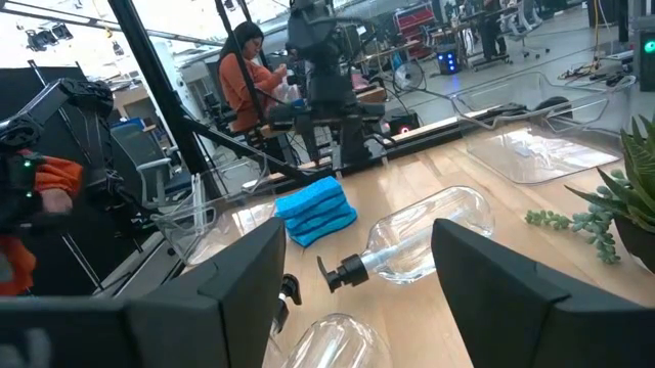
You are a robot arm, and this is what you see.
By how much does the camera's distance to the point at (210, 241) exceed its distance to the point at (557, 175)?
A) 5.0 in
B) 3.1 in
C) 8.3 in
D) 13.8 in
C
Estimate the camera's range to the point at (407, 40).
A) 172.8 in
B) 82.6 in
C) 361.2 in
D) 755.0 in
A
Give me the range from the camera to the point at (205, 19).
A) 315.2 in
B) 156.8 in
B
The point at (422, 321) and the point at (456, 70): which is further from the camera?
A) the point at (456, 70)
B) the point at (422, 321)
A
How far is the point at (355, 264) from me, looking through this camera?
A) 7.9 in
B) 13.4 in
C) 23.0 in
B
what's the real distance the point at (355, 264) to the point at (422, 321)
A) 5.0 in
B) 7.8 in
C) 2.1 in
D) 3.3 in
D
